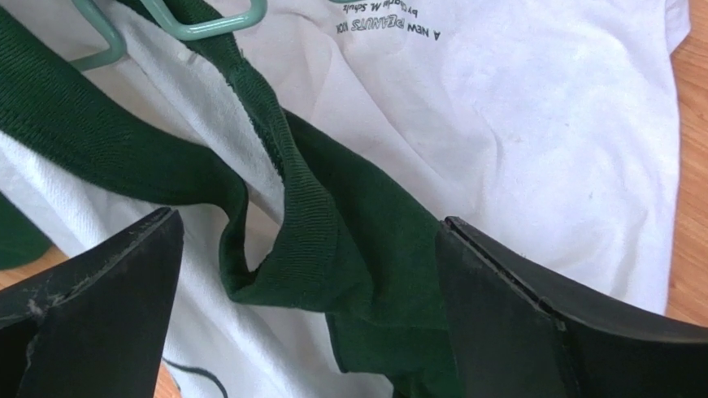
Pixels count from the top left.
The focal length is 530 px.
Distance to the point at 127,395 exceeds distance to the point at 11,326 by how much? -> About 3.9 centimeters.
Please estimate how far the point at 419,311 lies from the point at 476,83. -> About 16.2 centimeters.
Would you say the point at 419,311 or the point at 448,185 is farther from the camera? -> The point at 448,185.
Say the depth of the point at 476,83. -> About 30.7 centimeters.
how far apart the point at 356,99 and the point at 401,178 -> About 5.1 centimeters.
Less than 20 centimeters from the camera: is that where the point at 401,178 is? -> No.
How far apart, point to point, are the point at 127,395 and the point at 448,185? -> About 21.8 centimeters.
